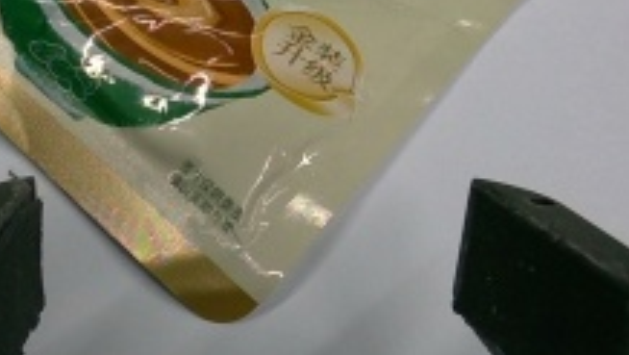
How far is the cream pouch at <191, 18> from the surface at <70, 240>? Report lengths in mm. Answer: Estimated: 59 mm.
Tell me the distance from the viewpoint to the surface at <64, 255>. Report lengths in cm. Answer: 12 cm from the camera.
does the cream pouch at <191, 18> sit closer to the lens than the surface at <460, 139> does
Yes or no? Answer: Yes.
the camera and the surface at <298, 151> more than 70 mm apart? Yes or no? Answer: Yes.
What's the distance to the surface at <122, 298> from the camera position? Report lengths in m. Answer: About 0.12 m.
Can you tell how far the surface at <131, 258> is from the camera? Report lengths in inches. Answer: Estimated at 5 in.
